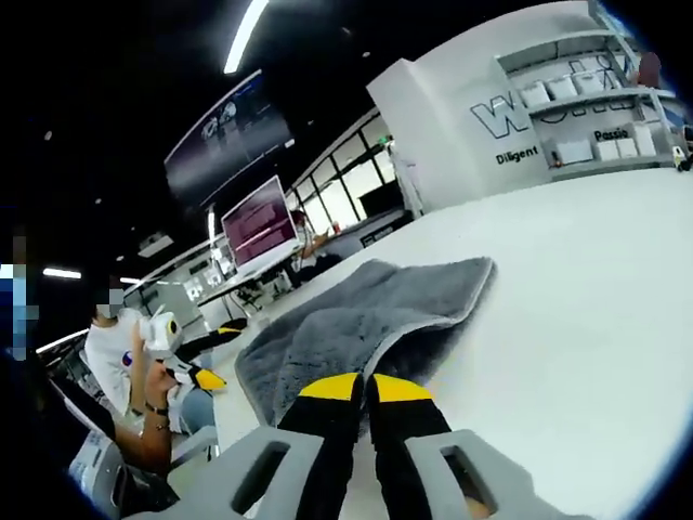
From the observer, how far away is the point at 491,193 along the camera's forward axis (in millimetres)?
2203

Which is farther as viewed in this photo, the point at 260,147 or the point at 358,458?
the point at 260,147

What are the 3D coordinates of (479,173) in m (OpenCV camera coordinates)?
(1.369, -1.090, 2.158)

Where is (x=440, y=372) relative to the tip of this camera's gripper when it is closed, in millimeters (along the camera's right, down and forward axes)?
(59, 30, 45)

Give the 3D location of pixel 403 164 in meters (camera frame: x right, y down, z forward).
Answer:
(0.549, -1.263, 2.478)

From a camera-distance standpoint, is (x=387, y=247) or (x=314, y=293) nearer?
(x=314, y=293)

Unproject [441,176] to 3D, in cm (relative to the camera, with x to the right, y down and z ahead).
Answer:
(98.4, -110.9, 240.2)

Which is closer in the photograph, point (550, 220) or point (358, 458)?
point (358, 458)

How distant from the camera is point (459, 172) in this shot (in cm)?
225.6

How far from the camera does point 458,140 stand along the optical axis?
206.8 centimetres

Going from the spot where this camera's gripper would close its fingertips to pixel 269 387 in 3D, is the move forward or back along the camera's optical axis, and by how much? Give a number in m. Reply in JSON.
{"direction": "forward", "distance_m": 0.102}

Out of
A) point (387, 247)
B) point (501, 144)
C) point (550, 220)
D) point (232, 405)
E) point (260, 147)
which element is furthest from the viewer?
point (501, 144)

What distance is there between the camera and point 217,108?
0.552 metres

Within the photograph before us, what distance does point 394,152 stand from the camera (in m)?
2.518

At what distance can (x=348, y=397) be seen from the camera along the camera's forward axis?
83mm

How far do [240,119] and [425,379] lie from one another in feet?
2.760

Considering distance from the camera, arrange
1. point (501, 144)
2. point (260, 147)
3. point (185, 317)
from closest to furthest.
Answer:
point (260, 147)
point (501, 144)
point (185, 317)

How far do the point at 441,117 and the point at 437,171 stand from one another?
2.182 ft

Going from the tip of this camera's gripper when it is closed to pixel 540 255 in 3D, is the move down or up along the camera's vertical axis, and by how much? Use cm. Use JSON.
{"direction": "up", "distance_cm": 7.9}

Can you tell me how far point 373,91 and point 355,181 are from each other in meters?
2.051

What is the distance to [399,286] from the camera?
35.7 centimetres

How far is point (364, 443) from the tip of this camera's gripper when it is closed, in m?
0.067

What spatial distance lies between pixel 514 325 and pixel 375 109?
159.46 inches

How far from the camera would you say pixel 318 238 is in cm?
273.2

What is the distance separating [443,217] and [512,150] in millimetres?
1893

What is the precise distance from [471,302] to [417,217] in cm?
252.4

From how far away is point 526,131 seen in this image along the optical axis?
5.085 feet
